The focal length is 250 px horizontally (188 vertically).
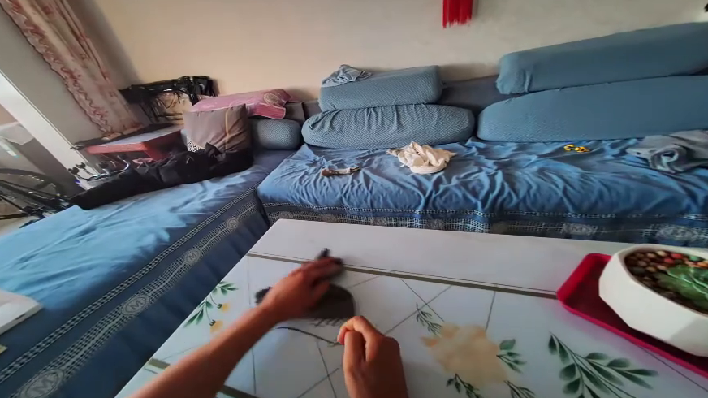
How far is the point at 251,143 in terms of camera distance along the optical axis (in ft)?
4.589

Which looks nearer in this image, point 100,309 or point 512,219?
point 100,309

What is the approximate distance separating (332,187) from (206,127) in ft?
3.248

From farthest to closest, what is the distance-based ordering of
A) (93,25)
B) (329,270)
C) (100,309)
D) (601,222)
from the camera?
(93,25) > (601,222) > (100,309) > (329,270)

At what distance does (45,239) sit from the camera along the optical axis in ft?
3.014

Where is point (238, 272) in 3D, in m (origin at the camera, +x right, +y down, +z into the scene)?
(-0.264, 0.217, 0.574)

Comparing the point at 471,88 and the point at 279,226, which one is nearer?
the point at 279,226

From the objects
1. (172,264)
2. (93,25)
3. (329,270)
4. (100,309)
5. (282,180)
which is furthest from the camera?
(93,25)

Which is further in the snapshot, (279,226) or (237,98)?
(237,98)

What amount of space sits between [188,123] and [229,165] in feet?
2.072

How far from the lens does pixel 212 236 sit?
89.8cm

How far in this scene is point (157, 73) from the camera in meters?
1.569

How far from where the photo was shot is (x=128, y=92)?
1808 millimetres

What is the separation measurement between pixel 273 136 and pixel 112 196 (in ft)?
3.015

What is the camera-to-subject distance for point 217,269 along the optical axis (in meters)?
0.928

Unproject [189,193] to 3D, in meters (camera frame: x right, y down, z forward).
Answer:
(-0.761, -0.035, 1.095)

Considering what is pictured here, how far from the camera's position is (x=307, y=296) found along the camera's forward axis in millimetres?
464

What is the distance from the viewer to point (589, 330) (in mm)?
417

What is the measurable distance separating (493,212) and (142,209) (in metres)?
1.370

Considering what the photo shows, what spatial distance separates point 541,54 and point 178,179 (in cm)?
176.9

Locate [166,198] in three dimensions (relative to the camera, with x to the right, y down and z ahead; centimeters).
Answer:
(-87.1, -0.4, 109.2)

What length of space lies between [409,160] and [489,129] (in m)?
0.465

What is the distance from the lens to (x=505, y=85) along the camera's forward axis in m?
1.120
